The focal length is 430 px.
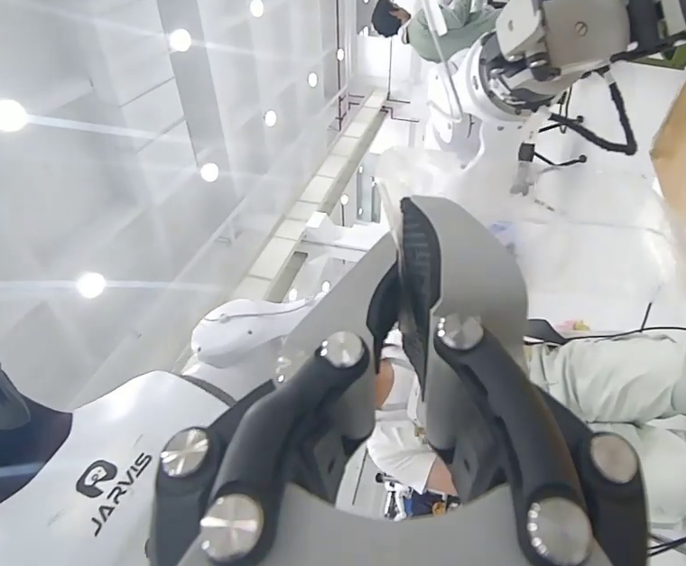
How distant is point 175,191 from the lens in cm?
487.4

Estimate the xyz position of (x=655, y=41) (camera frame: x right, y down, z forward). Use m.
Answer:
(0.173, -0.135, 0.197)

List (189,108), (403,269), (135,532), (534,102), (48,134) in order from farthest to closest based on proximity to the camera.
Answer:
1. (189,108)
2. (48,134)
3. (135,532)
4. (534,102)
5. (403,269)

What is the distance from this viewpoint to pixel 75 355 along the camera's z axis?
437.8 centimetres

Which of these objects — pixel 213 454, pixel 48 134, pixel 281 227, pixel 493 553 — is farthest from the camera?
pixel 281 227

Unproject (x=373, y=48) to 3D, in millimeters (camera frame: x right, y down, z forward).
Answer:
(408, -3750, 6460)

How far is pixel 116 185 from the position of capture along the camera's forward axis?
430.1 centimetres

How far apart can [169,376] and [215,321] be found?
0.11m

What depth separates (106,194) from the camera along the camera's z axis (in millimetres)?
4228

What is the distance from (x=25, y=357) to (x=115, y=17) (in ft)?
9.93

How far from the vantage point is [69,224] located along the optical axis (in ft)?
13.20

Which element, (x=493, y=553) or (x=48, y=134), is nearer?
(x=493, y=553)

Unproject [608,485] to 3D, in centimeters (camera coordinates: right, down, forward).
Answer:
(4.0, 3.1, 6.2)

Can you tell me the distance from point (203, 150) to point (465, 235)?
214.45 inches

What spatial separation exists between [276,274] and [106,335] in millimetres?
2005

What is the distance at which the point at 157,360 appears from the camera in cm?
517.3

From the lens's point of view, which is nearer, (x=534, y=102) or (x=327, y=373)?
(x=327, y=373)

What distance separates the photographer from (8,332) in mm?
3826

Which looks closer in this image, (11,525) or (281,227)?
(11,525)

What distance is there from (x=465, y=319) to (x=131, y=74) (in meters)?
4.87

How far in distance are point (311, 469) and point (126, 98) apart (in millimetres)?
4849

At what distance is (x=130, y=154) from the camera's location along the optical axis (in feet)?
14.14

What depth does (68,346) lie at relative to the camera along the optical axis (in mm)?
4303
